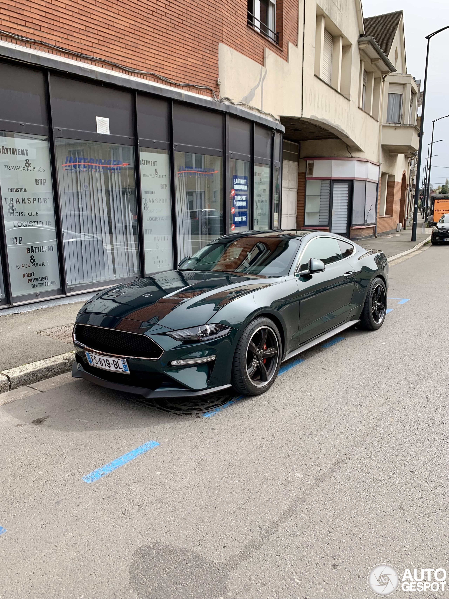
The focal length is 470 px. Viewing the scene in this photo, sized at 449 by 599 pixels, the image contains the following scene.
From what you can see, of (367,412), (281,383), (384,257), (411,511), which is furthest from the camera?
(384,257)

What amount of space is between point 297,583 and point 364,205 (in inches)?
873

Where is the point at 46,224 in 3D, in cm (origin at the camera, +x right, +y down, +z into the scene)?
(-294, -124, 782)

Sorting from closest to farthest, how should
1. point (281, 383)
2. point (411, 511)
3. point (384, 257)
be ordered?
point (411, 511), point (281, 383), point (384, 257)

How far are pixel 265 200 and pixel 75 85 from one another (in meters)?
6.99

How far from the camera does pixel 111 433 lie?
12.3 ft

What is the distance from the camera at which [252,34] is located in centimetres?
1191

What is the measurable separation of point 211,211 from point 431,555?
9.96 m

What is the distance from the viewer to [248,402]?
434 centimetres

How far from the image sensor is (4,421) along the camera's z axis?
13.2 ft

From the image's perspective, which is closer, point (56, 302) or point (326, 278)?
point (326, 278)

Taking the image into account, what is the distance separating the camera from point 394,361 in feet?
17.7

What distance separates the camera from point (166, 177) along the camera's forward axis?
393 inches

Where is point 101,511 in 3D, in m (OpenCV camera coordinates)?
(-0.72, 1.25, 2.79)

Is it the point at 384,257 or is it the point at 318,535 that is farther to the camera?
the point at 384,257

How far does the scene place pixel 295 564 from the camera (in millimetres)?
2318

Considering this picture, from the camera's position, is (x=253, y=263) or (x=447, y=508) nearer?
(x=447, y=508)

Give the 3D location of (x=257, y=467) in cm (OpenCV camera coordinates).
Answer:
(22, 114, 321)

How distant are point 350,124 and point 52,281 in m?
15.8

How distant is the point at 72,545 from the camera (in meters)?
2.50

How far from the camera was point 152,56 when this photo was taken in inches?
362

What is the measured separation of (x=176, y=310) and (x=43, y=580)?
89.0 inches

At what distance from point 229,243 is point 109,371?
96.1 inches
